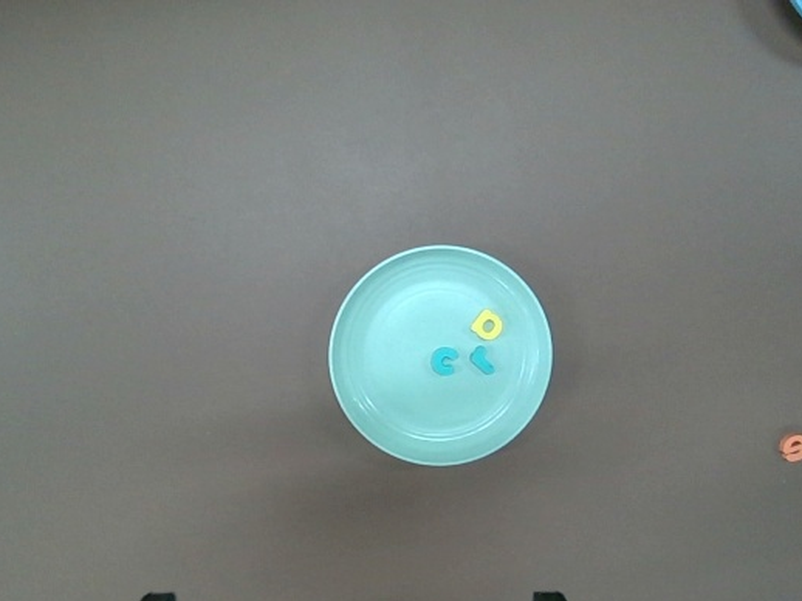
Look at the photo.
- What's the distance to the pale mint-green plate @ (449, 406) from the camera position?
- Roughly 0.557 m.
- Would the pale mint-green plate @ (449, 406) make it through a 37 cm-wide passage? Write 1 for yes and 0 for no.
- 1
